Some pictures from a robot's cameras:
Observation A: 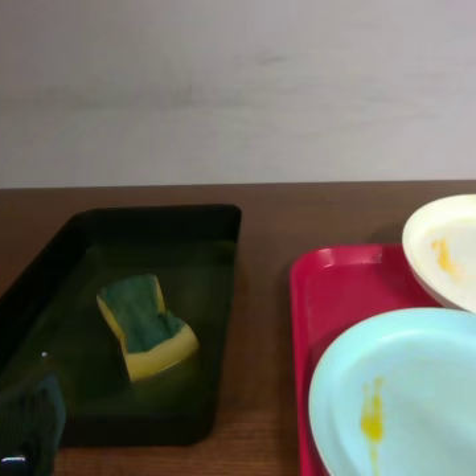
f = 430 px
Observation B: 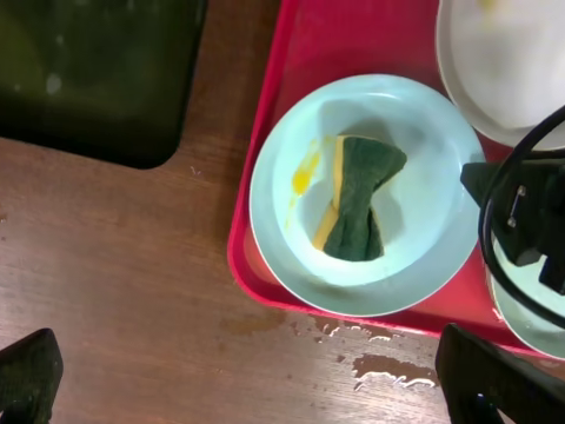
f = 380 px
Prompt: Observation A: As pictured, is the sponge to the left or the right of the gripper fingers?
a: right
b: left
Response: b

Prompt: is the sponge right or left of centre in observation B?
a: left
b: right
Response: b

